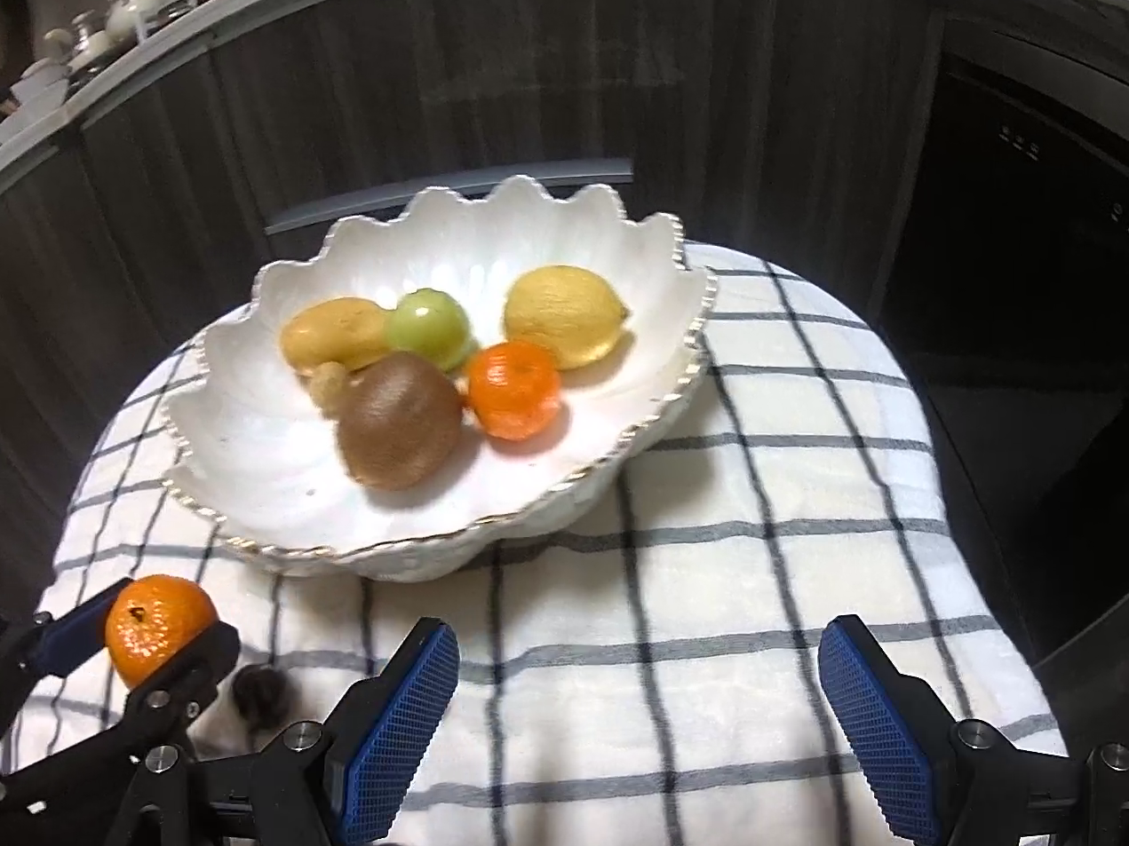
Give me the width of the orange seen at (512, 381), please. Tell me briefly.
About 4 centimeters.
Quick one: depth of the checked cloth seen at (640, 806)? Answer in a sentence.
The depth is 16 centimeters.
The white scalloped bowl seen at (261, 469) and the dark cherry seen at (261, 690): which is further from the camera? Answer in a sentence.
The white scalloped bowl is farther.
